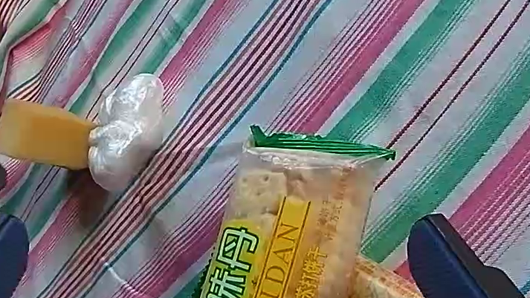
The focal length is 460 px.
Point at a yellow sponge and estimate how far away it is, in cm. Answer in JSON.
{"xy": [35, 133], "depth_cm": 25.9}
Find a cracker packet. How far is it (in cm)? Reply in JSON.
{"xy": [283, 261], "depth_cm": 13.8}
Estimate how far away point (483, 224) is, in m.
0.133
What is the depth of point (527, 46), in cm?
14.0
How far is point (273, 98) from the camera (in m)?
0.217
